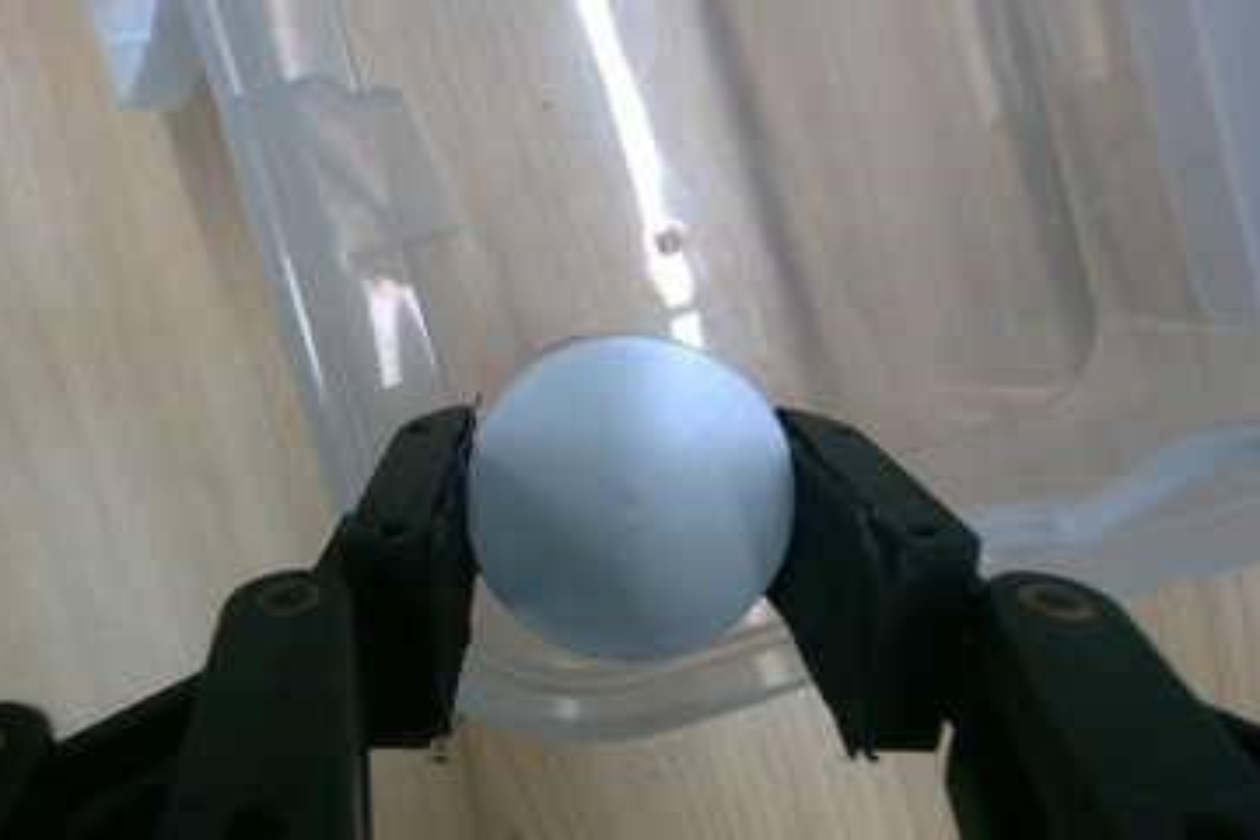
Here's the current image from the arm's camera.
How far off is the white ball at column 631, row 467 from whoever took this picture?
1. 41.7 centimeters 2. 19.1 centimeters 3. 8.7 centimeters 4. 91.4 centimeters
3. 8.7 centimeters
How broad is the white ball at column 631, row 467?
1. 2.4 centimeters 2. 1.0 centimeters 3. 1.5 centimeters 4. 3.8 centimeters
4. 3.8 centimeters
